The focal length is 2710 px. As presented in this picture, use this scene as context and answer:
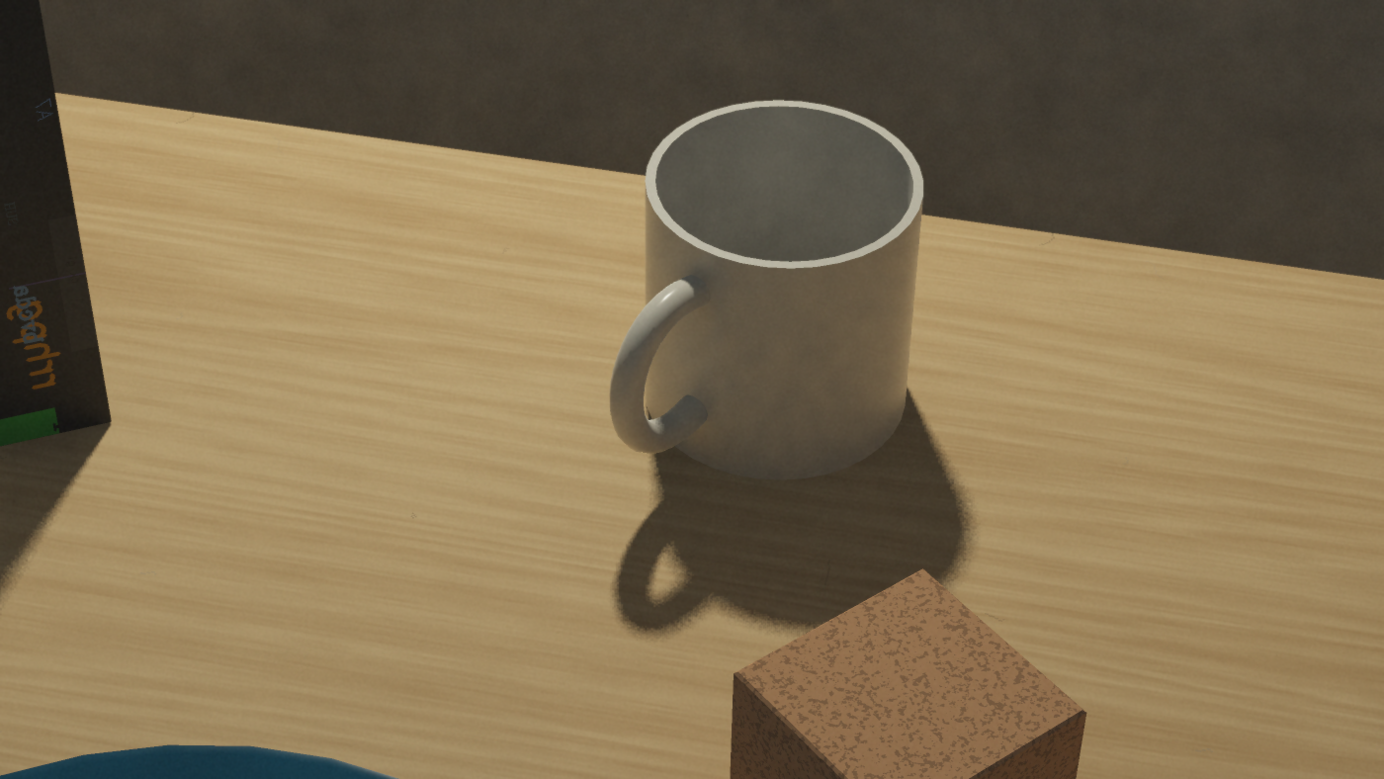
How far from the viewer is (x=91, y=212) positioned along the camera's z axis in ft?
3.018

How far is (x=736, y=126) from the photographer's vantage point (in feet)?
2.728

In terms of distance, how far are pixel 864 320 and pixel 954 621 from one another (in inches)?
5.51

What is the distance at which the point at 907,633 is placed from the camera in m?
0.674

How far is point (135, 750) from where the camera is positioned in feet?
2.327

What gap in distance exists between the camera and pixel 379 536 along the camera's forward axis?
0.804 metres

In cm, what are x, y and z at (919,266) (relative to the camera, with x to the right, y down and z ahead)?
(7.6, -4.1, 90.4)

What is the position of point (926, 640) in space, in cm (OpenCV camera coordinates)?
(5.8, 6.2, 67.3)

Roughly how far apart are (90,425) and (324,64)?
0.486m

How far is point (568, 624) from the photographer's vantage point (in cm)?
77.8

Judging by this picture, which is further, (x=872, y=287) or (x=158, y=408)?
(x=158, y=408)

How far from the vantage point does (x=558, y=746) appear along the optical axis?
2.438ft

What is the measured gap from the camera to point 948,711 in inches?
25.78

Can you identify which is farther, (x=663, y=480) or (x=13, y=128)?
(x=663, y=480)

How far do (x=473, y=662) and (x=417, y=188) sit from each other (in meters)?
0.224

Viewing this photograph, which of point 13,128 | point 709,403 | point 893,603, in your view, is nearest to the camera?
point 893,603

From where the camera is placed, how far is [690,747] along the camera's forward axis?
0.743 meters

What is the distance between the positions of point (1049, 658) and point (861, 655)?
0.390 feet

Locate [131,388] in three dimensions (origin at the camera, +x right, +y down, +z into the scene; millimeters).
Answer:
(-176, 0, 852)

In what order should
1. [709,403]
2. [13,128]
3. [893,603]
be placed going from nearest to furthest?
[893,603] < [13,128] < [709,403]

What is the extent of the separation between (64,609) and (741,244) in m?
0.240

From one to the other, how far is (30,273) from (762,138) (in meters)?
0.224
